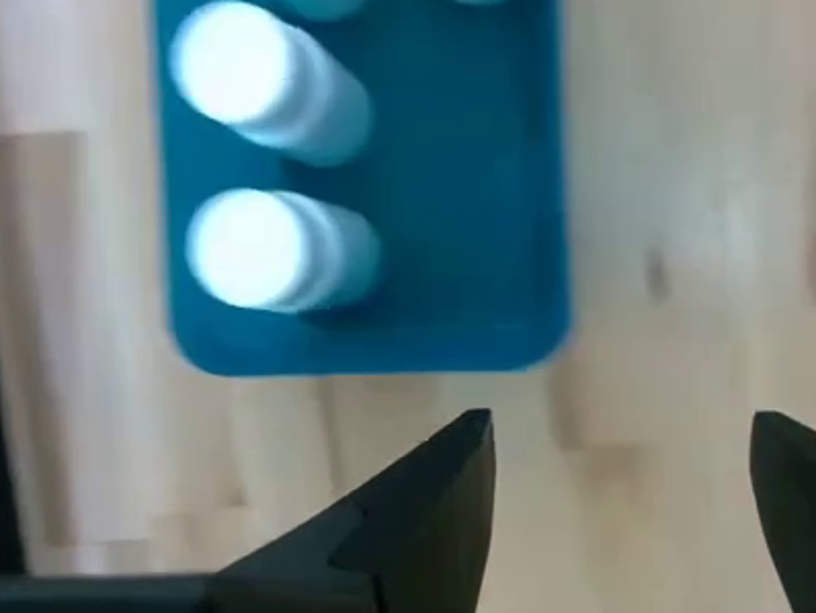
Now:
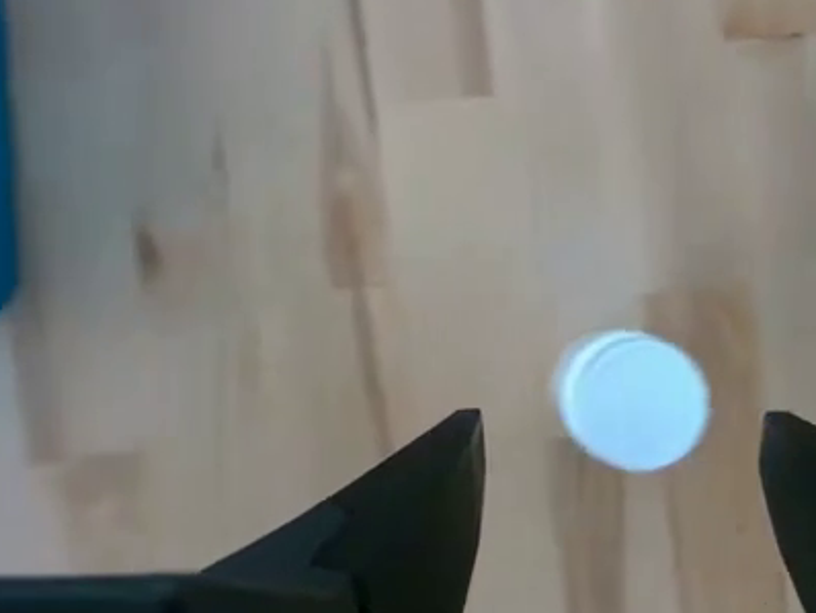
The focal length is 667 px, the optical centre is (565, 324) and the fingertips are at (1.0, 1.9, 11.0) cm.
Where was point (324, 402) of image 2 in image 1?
[798, 405]
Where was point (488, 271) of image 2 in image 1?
out of view
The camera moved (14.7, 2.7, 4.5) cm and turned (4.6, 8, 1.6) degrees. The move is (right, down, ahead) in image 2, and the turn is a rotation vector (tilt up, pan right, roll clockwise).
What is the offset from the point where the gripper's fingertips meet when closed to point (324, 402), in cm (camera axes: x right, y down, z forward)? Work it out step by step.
Same point in image 1: (798, 405)
Lens distortion: small
With the camera's turn undone = (798, 405) rotated by (-4.6, -8, -1.6) degrees = (703, 451)
Parallax in x = 703 - 324 = 379 px
Pixels from centre = 703 - 565 = 138 px
Depth = (focal length * move right - pixels from centre * move ahead) / parallax = (667 * 14.7 - 138 * 4.5) / 379 = (9804.9 - 621) / 379 = 9183.9 / 379 = 24.2 cm
Right of the camera = (x - centre x) * depth / focal length = (324 - 565) * 24.2 / 667 = -8.7 cm
Down from the camera = (y - centre y) * depth / focal length = (402 - 324) * 24.2 / 667 = 2.8 cm
From the fingertips = (right, down, depth) - fingertips = (-8.7, 2.8, 24.2) - (1.0, 1.9, 11.0) = (-9.7, 0.9, 13.2) cm
Between the fingers? no
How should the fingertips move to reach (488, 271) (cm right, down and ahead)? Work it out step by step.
Same point in image 1: out of view, so can't triangulate
Depth by eye: about 24.7 cm
Right of the camera = (x - centre x) * depth / focal length = (488 - 565) * 24.7 / 667 = -2.9 cm
Down from the camera = (y - centre y) * depth / focal length = (271 - 324) * 24.7 / 667 = -2.0 cm
From the fingertips = (right, down, depth) - fingertips = (-2.9, -2.0, 24.7) - (1.0, 1.9, 11.0) = (-3.9, -3.9, 13.7) cm
Between the fingers? no
